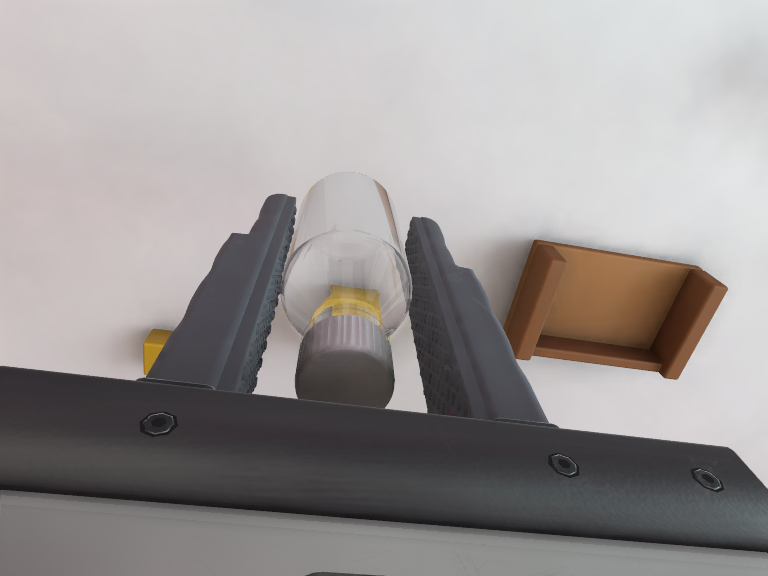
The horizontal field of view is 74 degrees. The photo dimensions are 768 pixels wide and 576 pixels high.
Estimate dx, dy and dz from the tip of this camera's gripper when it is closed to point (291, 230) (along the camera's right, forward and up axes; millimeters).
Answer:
(-20, -21, -1)

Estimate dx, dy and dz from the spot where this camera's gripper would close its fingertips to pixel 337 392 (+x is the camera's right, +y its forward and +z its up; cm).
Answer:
(0.2, -7.5, -4.9)

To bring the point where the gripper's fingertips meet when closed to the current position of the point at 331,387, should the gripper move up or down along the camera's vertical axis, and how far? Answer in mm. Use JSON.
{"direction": "down", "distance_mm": 47}

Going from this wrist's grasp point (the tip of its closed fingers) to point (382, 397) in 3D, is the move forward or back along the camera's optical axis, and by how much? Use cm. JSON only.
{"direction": "back", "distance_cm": 7.3}

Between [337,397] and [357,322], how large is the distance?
0.066ft

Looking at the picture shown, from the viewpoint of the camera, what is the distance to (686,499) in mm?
75

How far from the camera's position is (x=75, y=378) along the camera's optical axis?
0.074 metres

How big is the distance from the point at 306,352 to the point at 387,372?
2.1cm

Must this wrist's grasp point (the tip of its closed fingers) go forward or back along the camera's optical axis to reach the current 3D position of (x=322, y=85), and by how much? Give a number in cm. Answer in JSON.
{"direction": "forward", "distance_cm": 8.7}

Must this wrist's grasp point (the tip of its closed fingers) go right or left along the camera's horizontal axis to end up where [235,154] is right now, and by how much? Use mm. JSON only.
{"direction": "left", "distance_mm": 76}

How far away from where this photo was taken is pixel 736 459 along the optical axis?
0.282 ft

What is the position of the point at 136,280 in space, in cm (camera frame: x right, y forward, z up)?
(-16.6, 34.4, 0.5)

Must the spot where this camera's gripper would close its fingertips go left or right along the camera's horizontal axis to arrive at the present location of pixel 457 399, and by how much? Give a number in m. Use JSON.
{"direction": "right", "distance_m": 0.029}

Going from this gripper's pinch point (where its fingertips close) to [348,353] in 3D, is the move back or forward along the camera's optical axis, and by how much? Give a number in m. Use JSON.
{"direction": "back", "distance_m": 0.080}

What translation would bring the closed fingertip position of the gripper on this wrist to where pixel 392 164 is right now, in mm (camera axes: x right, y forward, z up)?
(19, 110, 55)

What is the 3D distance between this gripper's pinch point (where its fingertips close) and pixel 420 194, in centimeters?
13.1

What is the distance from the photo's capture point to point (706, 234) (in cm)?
35.1

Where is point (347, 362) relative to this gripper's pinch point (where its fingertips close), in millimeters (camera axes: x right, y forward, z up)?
(4, -79, -40)

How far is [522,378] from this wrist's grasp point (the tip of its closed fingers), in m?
0.110

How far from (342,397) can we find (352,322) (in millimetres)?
20
